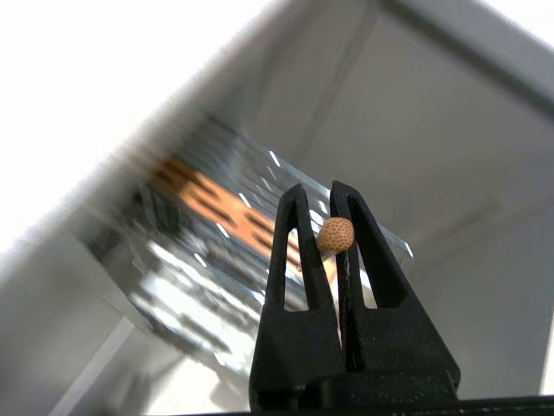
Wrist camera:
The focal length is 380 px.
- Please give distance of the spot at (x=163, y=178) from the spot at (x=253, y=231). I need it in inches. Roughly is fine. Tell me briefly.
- The 3D distance between the spot at (x=163, y=178) and the spot at (x=253, y=231) comes to 5 in.
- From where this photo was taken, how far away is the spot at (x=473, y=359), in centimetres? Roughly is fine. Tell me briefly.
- The range from the camera to the spot at (x=473, y=359) is 36 cm.
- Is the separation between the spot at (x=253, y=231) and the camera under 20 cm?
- No
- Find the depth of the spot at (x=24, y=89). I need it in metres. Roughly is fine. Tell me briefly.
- The estimated depth of the spot at (x=24, y=89) from the camera is 0.19 m.
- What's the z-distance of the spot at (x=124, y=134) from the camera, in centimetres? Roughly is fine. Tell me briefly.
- Seen from the camera, the spot at (x=124, y=134) lies at a depth of 19 cm.
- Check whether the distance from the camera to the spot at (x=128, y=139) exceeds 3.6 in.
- Yes
